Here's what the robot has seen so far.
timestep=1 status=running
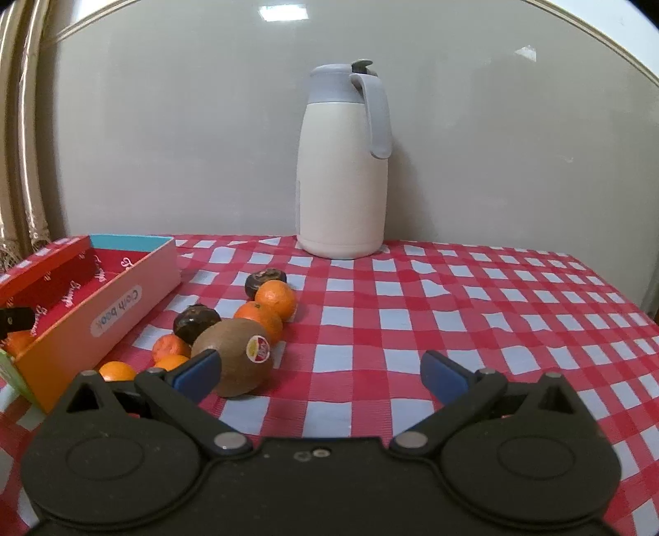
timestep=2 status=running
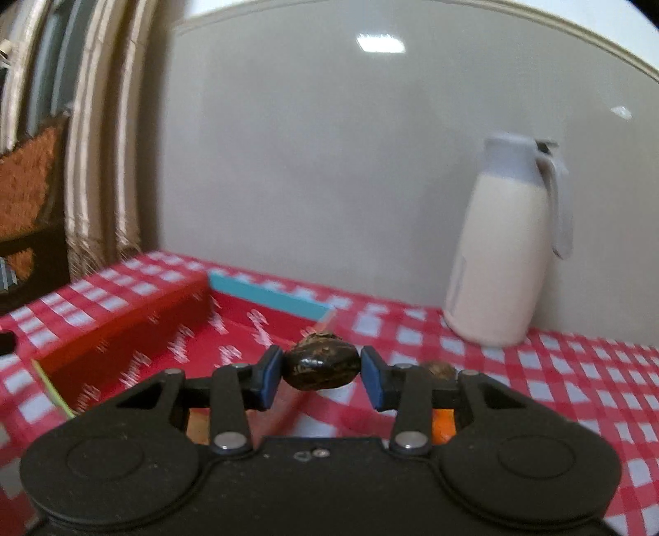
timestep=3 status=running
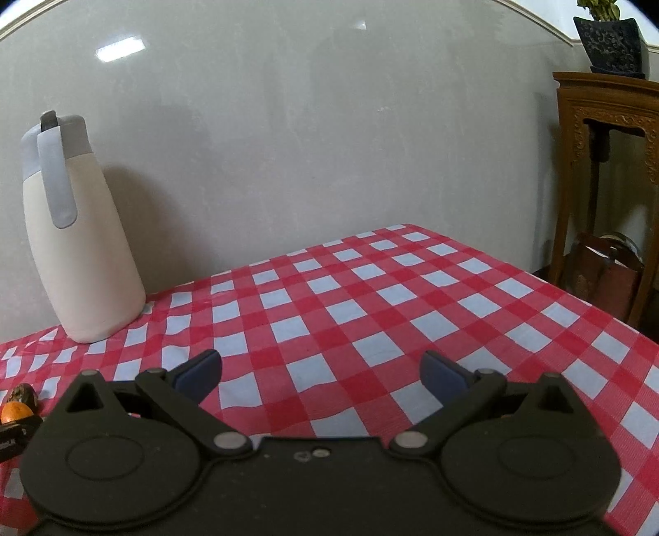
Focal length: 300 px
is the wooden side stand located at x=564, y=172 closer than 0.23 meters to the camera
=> Nope
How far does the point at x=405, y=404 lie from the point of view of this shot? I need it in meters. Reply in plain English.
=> The point at x=405, y=404 sits about 0.179 meters away.
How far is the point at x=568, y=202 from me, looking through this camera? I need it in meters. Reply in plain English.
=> The depth is 0.563 meters.
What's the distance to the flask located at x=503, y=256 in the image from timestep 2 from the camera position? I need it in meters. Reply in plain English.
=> That's 0.310 meters.
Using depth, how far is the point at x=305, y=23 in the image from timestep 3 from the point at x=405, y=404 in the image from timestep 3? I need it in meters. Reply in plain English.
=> Approximately 0.515 meters.
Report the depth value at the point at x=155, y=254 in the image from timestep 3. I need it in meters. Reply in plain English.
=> Roughly 0.409 meters from the viewpoint.
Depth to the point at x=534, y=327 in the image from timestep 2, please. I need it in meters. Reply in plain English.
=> Its depth is about 0.397 meters.
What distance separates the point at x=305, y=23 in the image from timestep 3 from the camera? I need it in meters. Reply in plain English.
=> About 0.354 meters.
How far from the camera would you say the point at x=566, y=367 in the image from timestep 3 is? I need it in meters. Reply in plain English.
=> 0.164 meters or so.
